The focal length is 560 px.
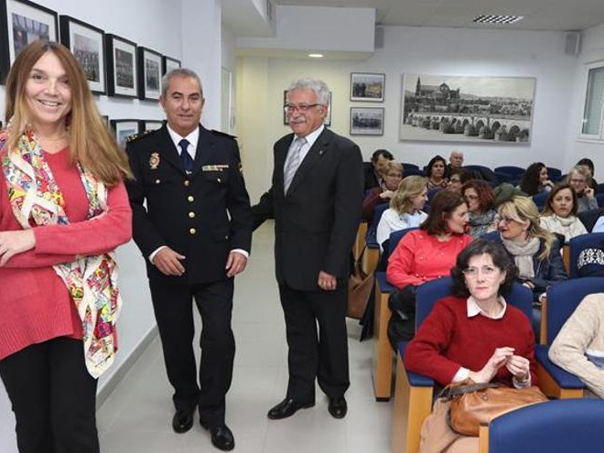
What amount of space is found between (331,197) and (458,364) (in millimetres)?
951

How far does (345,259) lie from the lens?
2.62 m

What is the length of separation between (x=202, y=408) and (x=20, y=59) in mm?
1730

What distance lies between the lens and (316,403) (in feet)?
10.0

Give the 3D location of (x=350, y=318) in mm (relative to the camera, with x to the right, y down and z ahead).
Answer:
(373, 713, 4329)

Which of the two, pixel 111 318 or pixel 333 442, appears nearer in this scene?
pixel 111 318

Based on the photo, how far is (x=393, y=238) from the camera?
338cm

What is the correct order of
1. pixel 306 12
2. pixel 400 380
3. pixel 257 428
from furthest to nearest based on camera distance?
pixel 306 12 > pixel 257 428 > pixel 400 380

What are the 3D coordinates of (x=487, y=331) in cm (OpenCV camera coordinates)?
(71, 40, 212)

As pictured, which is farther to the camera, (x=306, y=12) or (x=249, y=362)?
(x=306, y=12)

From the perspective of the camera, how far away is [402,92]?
8969mm

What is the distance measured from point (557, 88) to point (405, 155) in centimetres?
266

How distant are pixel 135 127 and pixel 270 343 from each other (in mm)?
1669

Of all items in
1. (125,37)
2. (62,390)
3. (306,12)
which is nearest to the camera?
(62,390)

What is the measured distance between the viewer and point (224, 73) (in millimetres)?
6416

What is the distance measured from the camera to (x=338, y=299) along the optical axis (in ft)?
9.08

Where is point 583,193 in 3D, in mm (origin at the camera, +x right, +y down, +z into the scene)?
(2787, -326, 5427)

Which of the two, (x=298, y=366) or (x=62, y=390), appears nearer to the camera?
(x=62, y=390)

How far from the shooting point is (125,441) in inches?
106

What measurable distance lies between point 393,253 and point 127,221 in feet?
5.56

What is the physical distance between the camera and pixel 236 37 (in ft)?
24.9

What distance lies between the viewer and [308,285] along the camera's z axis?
2.66 m

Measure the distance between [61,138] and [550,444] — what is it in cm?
158
